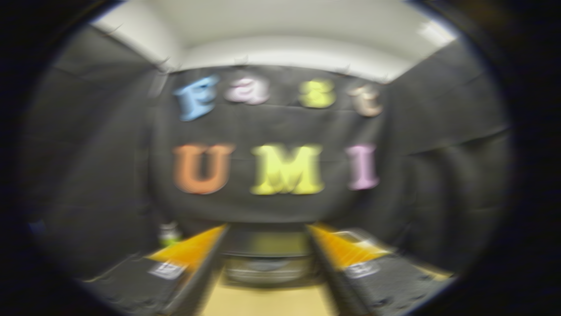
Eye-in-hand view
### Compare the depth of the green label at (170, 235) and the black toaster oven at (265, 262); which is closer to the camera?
the black toaster oven

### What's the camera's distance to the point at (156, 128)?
about 0.757 metres

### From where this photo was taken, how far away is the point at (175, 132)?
about 0.815 metres

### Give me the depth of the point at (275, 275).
about 0.366 metres

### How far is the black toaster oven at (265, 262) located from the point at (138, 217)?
about 0.784 metres

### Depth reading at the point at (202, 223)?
about 0.717 metres

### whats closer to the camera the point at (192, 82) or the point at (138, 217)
the point at (138, 217)

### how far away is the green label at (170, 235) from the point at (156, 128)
about 0.699 metres

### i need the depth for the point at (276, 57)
about 1.318 metres

